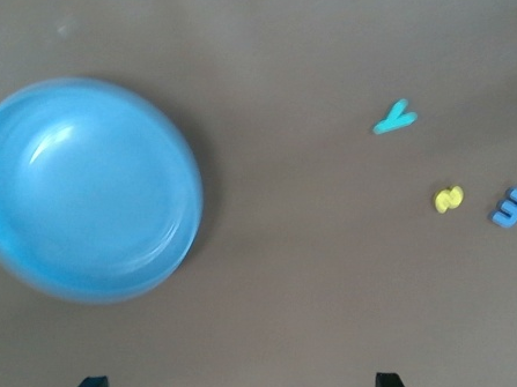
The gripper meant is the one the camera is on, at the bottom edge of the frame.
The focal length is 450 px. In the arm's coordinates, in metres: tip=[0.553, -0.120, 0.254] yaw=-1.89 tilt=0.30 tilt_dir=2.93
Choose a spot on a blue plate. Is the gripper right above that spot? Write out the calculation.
Blue plate: at (82, 192)
Spot straight below the gripper: (251, 172)
Gap right in the picture: about -0.152 m
Gap up in the picture: about -0.011 m
Picture right, in the arm's axes = (cos(yaw), sin(yaw)) = (cos(-1.89), sin(-1.89)) = (-0.314, -0.949)
Picture up, in the arm's axes = (-sin(yaw), cos(yaw)) = (0.949, -0.314)
Move = gap right * picture right + gap up * picture up = -0.152 * (-0.314, -0.949) + (-0.011) * (0.949, -0.314) = (0.037, 0.148) m
New position = tip + move = (0.553, -0.120) + (0.037, 0.148) = (0.590, 0.028) m
Length of the move = sqrt(0.037^2 + 0.148^2) = 0.153 m
Lined up (within 0.02 m)? 0.153 >= 0.02, so no
